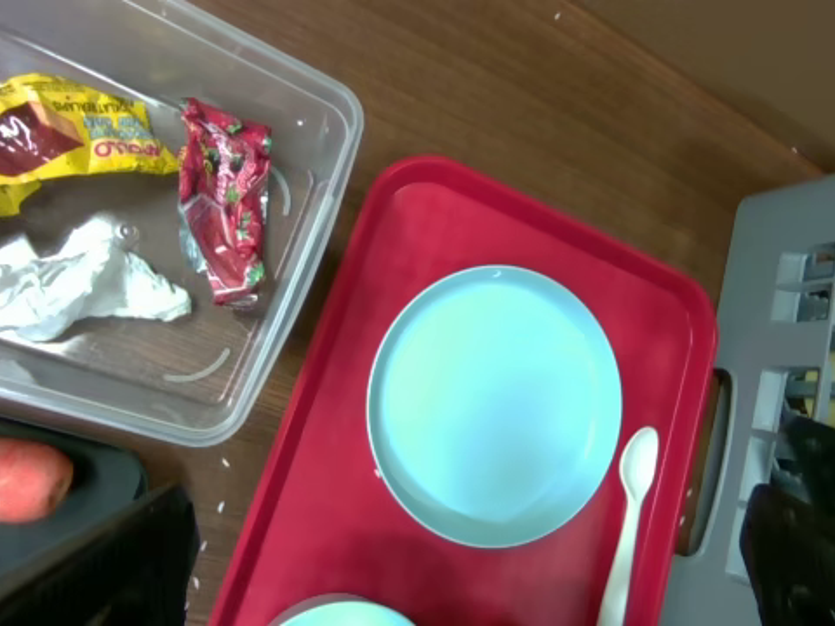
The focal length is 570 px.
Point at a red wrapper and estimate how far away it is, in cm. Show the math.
Location: (223, 155)
Edges: (217, 303), (227, 113)
Size in the image = sqrt((227 - 217)^2 + (303 - 113)^2) = 190 px
Actual size: about 10.9 cm
Distance = focal length * actual size / size in the image = 570 * 10.9 / 190 = 32.7 cm
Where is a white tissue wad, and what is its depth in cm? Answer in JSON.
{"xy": [93, 280], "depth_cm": 29.1}
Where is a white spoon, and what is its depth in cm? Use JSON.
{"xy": [641, 451], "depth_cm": 42.1}
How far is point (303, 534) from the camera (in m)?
0.34
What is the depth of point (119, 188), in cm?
31.9
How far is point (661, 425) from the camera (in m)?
0.44
